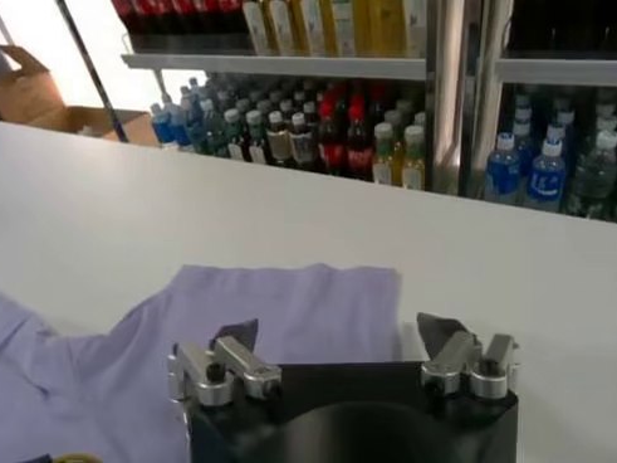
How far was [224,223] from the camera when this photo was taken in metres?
0.33

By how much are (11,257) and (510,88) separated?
94.4 cm

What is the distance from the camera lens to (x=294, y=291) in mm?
260

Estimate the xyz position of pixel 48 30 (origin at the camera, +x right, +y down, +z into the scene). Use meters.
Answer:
(-1.406, -1.084, 2.326)

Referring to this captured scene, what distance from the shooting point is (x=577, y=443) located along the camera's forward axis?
164mm

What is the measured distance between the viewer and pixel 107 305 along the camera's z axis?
0.28m

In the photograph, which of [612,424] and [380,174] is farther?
[380,174]

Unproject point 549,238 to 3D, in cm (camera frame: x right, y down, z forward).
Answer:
(15.3, 0.4, 25.5)

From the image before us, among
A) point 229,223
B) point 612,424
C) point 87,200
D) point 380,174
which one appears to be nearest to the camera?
point 612,424

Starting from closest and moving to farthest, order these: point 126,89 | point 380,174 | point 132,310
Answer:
point 132,310 → point 380,174 → point 126,89

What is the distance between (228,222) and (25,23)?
9.126 feet

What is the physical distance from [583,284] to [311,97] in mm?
965

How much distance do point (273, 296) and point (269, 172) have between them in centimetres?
15.3

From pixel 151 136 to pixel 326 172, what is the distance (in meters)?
1.42

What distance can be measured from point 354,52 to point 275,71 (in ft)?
0.64

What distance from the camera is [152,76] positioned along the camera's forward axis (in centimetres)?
210.9

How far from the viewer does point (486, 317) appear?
219 mm

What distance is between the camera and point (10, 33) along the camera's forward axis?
8.239 ft

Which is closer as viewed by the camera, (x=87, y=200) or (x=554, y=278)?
(x=554, y=278)

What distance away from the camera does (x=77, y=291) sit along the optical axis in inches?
11.76

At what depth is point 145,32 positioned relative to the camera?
3.631 ft

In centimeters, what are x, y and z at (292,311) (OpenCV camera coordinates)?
(-0.9, 4.7, 24.8)

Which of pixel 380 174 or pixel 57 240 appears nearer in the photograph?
pixel 57 240
